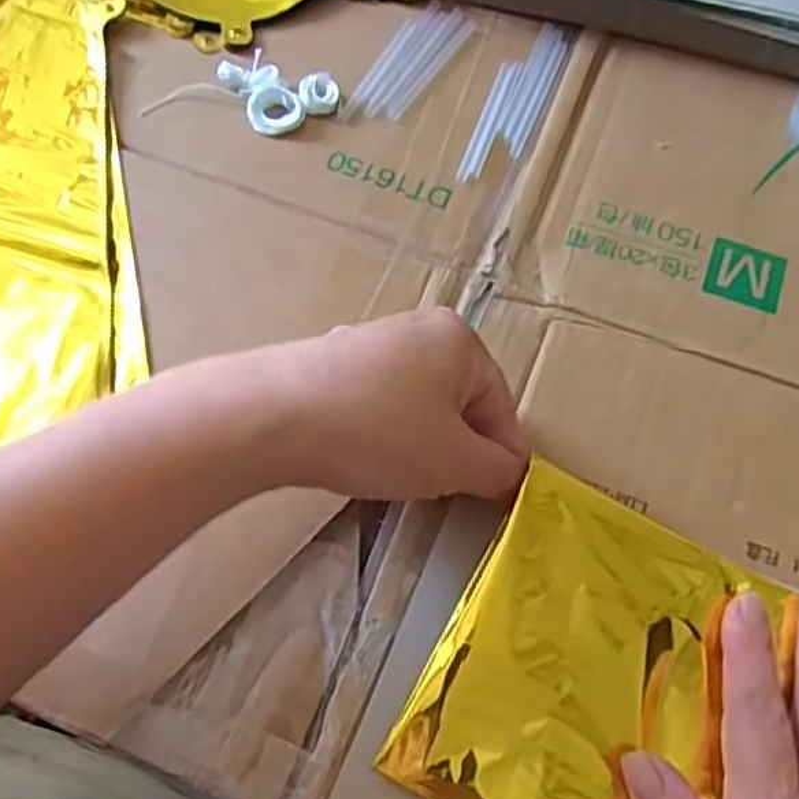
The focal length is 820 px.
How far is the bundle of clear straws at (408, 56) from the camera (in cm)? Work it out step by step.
Edge pixels: (458, 7), (362, 118)
Real size ≈ 7.6 cm
Size in pixels = √((458 - 362)² + (118 - 7)²) = 147 px
Depth = focal length × real size / size in pixels = 820 × 7.6 / 147 = 42.4 cm
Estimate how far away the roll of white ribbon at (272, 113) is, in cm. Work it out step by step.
Edge pixels: (260, 87), (285, 135)
Real size ≈ 2.7 cm
Size in pixels = √((285 - 260)² + (135 - 87)²) = 54 px
Depth = focal length × real size / size in pixels = 820 × 2.7 / 54 = 41.0 cm
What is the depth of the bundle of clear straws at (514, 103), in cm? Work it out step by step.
Edge pixels: (543, 25), (478, 177)
Real size ≈ 8.4 cm
Size in pixels = √((543 - 478)² + (177 - 25)²) = 165 px
Depth = focal length × real size / size in pixels = 820 × 8.4 / 165 = 41.7 cm
